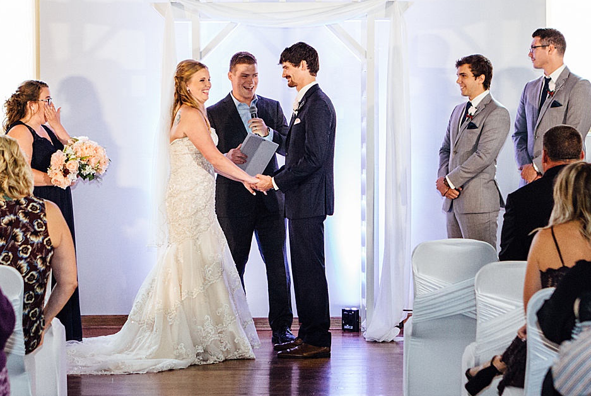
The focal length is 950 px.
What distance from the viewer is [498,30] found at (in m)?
6.99

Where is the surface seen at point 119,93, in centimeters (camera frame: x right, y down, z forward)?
(-130, -77, 690)

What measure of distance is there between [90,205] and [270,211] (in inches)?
63.4

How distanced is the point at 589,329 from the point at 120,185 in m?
5.01

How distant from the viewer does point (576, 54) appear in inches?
284

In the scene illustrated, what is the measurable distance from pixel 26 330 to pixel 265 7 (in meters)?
3.03

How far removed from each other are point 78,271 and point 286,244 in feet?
5.27

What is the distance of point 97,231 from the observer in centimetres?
700

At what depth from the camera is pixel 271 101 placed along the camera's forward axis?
648 centimetres

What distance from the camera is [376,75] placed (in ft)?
20.9

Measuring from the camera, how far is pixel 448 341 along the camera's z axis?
4546mm

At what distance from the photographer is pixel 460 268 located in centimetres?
447

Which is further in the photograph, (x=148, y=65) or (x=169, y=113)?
(x=148, y=65)

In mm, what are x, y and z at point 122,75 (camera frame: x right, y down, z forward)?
(-1279, -901, 6893)

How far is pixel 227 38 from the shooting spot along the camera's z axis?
20.7ft

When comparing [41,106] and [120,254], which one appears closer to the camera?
[41,106]

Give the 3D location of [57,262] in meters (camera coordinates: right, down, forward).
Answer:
(-0.98, 0.27, 3.87)

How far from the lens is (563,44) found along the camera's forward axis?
20.2 feet

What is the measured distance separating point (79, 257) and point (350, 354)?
7.42ft

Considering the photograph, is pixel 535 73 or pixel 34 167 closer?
pixel 34 167

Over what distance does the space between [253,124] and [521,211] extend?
97.4 inches
